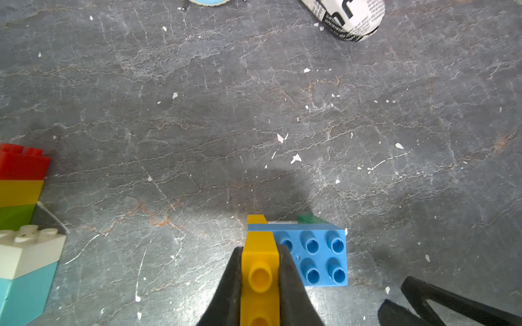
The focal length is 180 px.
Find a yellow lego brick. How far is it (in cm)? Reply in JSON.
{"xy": [260, 257], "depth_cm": 7.3}
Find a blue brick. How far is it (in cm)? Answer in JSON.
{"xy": [316, 242], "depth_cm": 11.4}
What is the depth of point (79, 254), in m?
0.153
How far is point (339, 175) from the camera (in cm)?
18.1
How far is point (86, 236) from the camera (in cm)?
15.5
